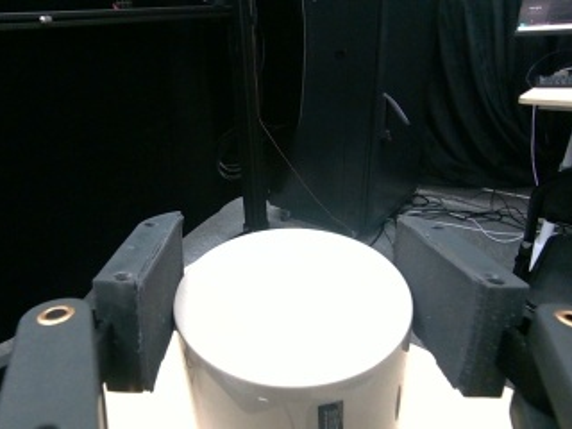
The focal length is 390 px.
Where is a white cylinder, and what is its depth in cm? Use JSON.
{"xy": [294, 299], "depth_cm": 7.6}
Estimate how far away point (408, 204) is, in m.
2.157
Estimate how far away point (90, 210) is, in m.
1.309
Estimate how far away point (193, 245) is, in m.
1.780
